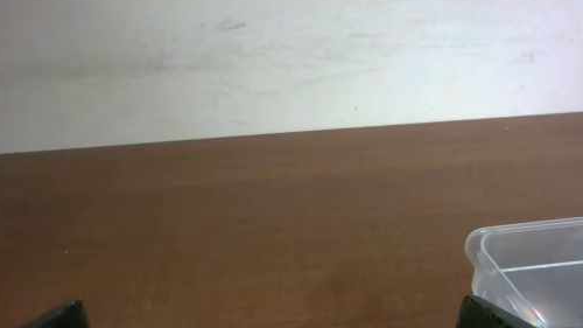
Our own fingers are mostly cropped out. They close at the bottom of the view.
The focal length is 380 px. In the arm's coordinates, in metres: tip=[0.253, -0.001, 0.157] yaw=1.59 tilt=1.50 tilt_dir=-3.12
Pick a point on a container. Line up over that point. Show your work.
Container: pixel (561, 269)
Where the gripper would land: below the image
Offset right in the image ≈ 0.180 m
Offset up in the image ≈ 0.120 m
Image right, in the arm's axes = (cos(yaw), sin(yaw)) = (cos(1.59), sin(1.59)) = (-0.019, 1.000)
Image up, in the arm's axes = (-sin(yaw), cos(yaw)) = (-1.000, -0.019)
Move = offset right · image right + offset up · image up = 0.180 · (-0.019, 1.000) + 0.120 · (-1.000, -0.019) = (-0.123, 0.178) m
Goal = tip + move = (0.253, -0.001) + (-0.123, 0.178) = (0.130, 0.177) m
Length of the move = √((-0.123)² + 0.178²) = 0.216 m
Lined up to begin with (within 0.02 m)? 0.216 ≥ 0.02, so no
